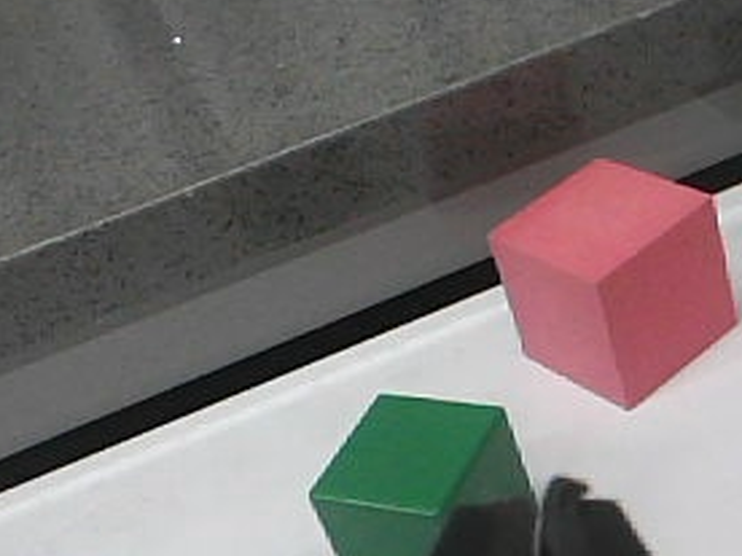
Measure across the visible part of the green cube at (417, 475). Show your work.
Real size ~ 6.7 cm
Edges: (333, 542), (501, 411)
Size in the image = sqrt((501 - 333)**2 + (542 - 411)**2) = 213 px
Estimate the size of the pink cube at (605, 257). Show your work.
Real size ~ 8.3 cm
Edges: (556, 185), (682, 367)
Size in the image = sqrt((682 - 556)**2 + (367 - 185)**2) = 221 px
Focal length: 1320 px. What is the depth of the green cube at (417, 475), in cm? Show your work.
Depth = focal length * real size / size in the image = 1320 * 6.7 / 213 = 41.5 cm
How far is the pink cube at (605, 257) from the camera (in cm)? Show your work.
Depth = focal length * real size / size in the image = 1320 * 8.3 / 221 = 49.6 cm
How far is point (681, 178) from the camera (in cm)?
57.0
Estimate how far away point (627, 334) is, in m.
0.467
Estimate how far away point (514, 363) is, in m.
0.521
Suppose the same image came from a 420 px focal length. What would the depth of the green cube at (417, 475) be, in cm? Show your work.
Depth = focal length * real size / size in the image = 420 * 6.7 / 213 = 13.2 cm
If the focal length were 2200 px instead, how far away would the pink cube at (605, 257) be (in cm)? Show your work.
Depth = focal length * real size / size in the image = 2200 * 8.3 / 221 = 82.6 cm
